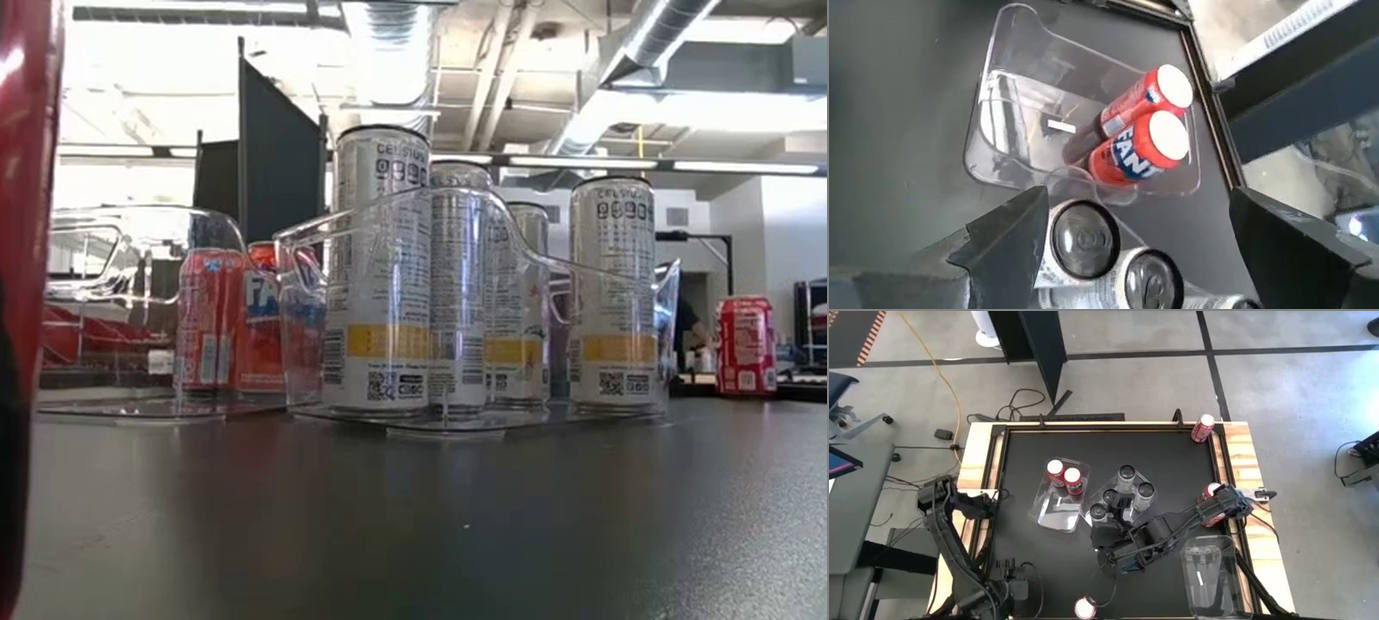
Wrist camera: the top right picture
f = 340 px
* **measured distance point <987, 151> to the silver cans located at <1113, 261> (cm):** 21.2
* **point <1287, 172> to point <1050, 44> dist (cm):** 245.7
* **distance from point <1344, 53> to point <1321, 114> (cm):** 35.0
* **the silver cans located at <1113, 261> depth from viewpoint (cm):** 23.5
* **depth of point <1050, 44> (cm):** 38.3
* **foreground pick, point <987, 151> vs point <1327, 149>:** point <987, 151>
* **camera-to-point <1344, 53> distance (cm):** 111.6
